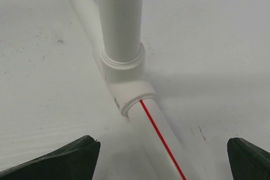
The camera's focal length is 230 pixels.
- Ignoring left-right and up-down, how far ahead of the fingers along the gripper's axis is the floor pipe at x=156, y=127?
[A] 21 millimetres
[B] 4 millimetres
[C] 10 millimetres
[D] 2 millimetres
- [A] 21 millimetres
